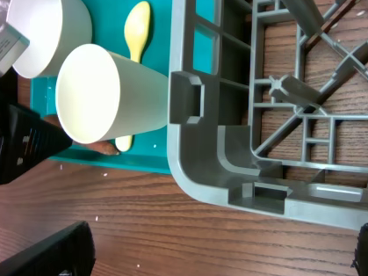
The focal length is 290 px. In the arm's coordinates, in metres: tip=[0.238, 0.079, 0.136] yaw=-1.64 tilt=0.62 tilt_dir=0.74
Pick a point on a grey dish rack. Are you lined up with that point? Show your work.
Grey dish rack: at (210, 162)
Going straight down, the gripper lands at: (271, 203)
Offset right in the image ≈ -0.048 m
Offset up in the image ≈ 0.015 m
Image right, in the arm's axes = (cos(yaw), sin(yaw)) = (cos(-1.64), sin(-1.64)) = (-0.069, -0.998)
Image up, in the arm's axes = (-sin(yaw), cos(yaw)) = (0.998, -0.069)
Move = offset right × image right + offset up × image up = -0.048 × (-0.069, -0.998) + 0.015 × (0.998, -0.069) = (0.018, 0.047) m
New position = tip + move = (0.238, 0.079) + (0.018, 0.047) = (0.256, 0.126) m
Distance to move = √(0.018² + 0.047²) = 0.050 m
Lined up (within 0.02 m)? 0.050 ≥ 0.02, so no
